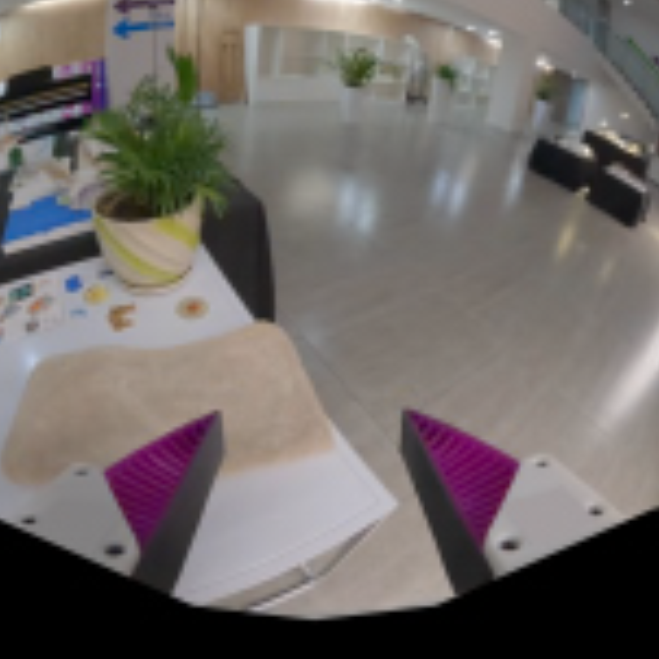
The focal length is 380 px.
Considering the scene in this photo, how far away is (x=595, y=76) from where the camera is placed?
6.01 meters

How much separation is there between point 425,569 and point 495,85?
7.85 metres

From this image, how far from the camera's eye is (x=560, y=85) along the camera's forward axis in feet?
20.27

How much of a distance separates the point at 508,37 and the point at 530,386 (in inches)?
271.59

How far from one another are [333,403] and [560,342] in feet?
4.53

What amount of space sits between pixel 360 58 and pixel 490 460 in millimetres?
5413

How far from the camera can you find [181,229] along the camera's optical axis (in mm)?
503

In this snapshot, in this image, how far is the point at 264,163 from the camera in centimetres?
326.8

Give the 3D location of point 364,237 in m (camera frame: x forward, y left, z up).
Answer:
(2.464, -0.234, 0.599)

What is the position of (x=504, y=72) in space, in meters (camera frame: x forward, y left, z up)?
(5.496, -3.457, 4.749)

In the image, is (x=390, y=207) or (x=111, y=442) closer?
(x=111, y=442)

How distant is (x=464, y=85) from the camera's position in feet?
20.22

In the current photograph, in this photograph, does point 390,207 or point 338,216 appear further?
point 390,207

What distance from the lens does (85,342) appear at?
0.47 meters

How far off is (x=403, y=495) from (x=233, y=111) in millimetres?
5427

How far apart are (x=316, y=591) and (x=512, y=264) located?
236.6 centimetres

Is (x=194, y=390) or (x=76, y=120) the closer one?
(x=194, y=390)

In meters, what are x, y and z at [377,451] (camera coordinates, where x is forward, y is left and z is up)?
(1.355, -0.177, -0.454)

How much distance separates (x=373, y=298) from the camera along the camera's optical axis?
78.88 inches

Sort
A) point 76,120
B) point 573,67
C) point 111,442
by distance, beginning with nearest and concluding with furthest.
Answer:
1. point 111,442
2. point 76,120
3. point 573,67

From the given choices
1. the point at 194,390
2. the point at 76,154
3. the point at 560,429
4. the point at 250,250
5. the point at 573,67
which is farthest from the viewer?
the point at 573,67

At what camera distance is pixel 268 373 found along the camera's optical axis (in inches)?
18.27

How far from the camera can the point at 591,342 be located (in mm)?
1934
